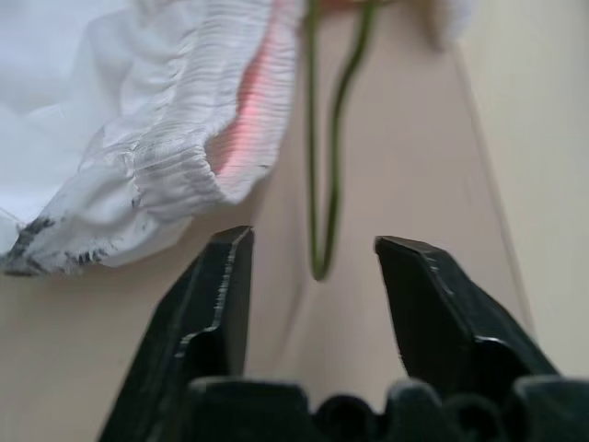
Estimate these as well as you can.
### Depth reading at the surface at (54,155) in cm? Leave out the unit.
13.7

### How much distance separates the camera from the surface at (413,374) in cm? Leave out the unit.
7.7

### is the surface at (98,89) closer than 8 cm to the camera
Answer yes or no.
No.

### Work out how far the surface at (413,374) is from the surface at (98,89). In cm, please. Leave out the unit.
15.8

### Roughly how far is the surface at (132,232) from the surface at (180,307) in the actual scene in cm? Leave out the unit.
4.7

### What's the spatial distance between the surface at (160,214) and the surface at (19,79) in cm? Leave out the unit.
9.9

